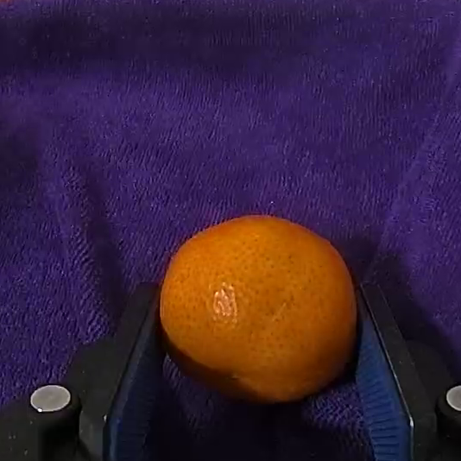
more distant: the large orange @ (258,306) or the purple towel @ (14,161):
The purple towel.
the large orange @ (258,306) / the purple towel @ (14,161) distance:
11.8 cm.
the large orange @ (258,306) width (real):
4.0 cm.
